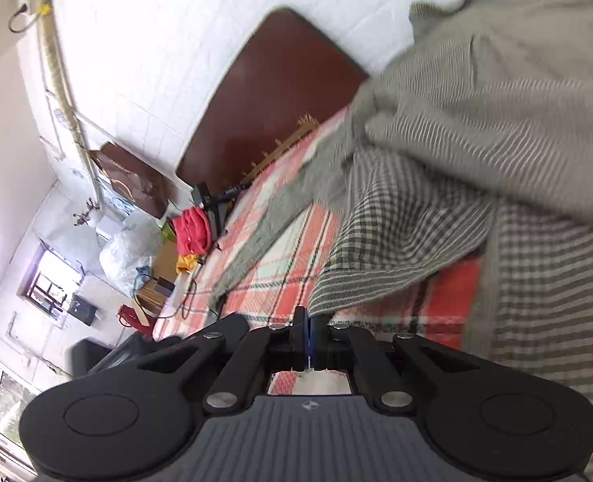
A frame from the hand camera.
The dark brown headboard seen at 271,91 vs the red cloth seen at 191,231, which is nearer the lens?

The dark brown headboard.

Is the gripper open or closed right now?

The gripper looks closed, with its fingers together at the fabric's edge.

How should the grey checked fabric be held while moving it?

Pinch an edge and lift gently

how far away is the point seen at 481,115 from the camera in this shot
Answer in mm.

194mm.

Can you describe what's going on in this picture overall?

A tilted view shows a bedroom-like space with white walls, where a black gripper is at a piece of grey checked fabric over a bed with a plaid cover. A dark brown headboard stands against the wall. Various items, including bags and something bright pinkish-red, are gathered in the background near a window.

